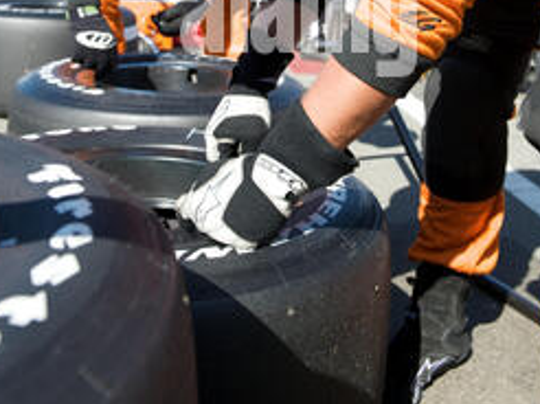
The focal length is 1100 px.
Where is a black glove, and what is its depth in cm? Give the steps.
Pixel: (264, 183)
Endpoints: (196, 227), (328, 141)
Apparent size = √((328 - 196)² + (227 - 141)²) = 158 px
Actual size ≈ 14.6 cm
Distance = focal length · actual size / apparent size = 1100 · 14.6 / 158 = 101.6 cm
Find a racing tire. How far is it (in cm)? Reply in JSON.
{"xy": [273, 334], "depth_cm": 94.0}
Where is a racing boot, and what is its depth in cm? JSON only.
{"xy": [426, 339], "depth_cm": 139.5}
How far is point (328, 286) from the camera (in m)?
0.982
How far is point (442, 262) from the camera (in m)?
1.413
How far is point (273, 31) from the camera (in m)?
1.420
